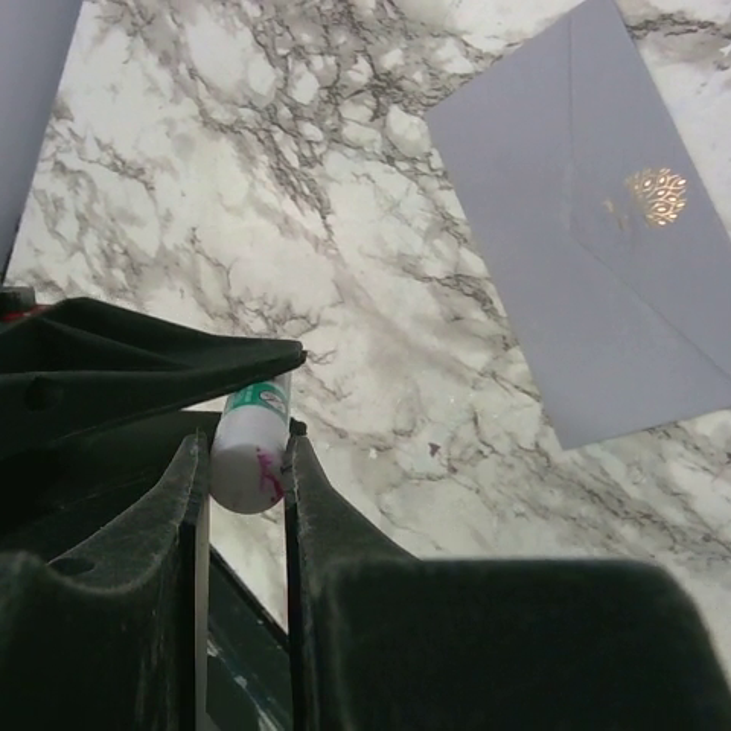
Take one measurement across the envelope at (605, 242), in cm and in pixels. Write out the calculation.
Actual span ≈ 22.1 cm
Edge pixels: (524, 45), (679, 419)
Span in the image = √((679 - 524)² + (419 - 45)²) = 405 px
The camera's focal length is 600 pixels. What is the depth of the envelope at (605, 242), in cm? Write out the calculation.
Distance from the camera = focal length · actual span / span in the image = 600 · 22.1 / 405 = 32.7 cm
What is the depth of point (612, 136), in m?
0.310
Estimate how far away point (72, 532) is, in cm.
15.2
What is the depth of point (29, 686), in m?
0.038
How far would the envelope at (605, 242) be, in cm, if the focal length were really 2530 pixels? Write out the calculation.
Distance from the camera = focal length · actual span / span in the image = 2530 · 22.1 / 405 = 138.1 cm
